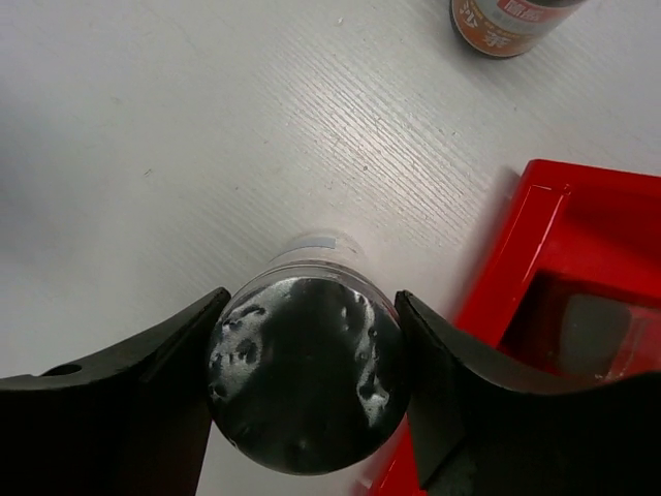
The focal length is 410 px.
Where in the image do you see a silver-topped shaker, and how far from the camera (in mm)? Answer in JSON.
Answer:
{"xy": [308, 377], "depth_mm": 100}

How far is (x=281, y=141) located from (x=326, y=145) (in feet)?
0.095

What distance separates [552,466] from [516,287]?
181mm

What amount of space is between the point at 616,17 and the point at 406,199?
0.167m

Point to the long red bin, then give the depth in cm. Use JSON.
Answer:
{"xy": [578, 248], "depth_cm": 25.5}

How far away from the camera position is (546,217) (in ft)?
0.702

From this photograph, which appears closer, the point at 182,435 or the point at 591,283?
the point at 182,435

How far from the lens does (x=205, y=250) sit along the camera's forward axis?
26.3 cm

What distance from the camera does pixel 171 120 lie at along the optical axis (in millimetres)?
255

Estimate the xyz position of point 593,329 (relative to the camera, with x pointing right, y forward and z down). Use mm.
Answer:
(135, 205, 38)

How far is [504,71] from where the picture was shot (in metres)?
0.248

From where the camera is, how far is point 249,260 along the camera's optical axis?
0.263 metres

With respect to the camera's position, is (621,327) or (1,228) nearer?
(621,327)

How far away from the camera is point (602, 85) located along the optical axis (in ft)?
0.812

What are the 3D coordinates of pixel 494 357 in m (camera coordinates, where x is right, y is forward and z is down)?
(0.035, 0.087, 0.022)

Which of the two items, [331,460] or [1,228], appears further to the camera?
[1,228]

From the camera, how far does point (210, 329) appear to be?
12.2 cm

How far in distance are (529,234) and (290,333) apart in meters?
0.170

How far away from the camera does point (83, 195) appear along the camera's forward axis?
0.857 feet
